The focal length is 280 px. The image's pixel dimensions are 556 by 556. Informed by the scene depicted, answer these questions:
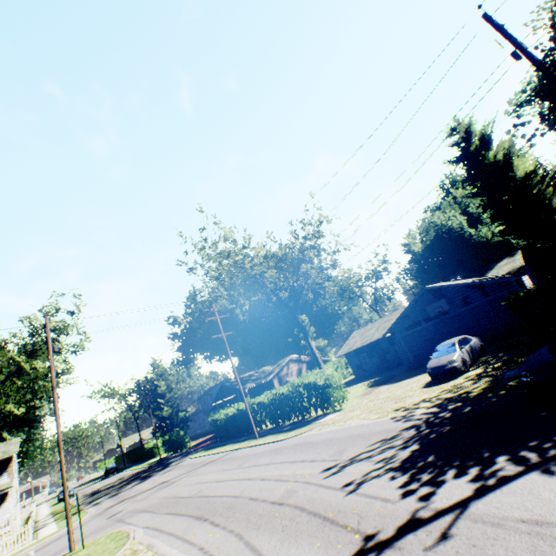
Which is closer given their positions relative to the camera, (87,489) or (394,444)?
(394,444)

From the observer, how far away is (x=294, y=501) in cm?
841

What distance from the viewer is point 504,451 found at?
6.34 metres

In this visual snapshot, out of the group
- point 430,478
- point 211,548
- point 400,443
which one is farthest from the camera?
point 400,443

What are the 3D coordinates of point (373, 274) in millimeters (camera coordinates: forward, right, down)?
(56656, 19564, -797)

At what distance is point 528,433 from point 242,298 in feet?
199

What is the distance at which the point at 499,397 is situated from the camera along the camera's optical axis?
9.56 meters

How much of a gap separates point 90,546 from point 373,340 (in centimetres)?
2768

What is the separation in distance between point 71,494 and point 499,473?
196 ft

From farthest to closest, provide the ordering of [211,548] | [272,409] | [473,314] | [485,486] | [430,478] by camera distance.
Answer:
1. [272,409]
2. [473,314]
3. [211,548]
4. [430,478]
5. [485,486]

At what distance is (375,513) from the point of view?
239 inches

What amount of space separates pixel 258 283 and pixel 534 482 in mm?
35712

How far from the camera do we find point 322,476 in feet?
30.8

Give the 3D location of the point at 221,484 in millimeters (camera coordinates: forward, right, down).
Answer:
(13789, -2779, 10234)

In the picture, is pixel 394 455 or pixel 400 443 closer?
pixel 394 455

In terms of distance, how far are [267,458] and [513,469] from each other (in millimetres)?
12361

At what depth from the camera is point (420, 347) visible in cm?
2436

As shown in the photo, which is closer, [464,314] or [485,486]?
[485,486]

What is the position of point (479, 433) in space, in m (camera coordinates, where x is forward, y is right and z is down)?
(7.61, 5.53, 4.27)

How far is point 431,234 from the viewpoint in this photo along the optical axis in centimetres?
5275

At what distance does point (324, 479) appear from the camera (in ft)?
29.9

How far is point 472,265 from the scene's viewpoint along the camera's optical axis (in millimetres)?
48031

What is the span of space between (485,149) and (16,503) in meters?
70.7
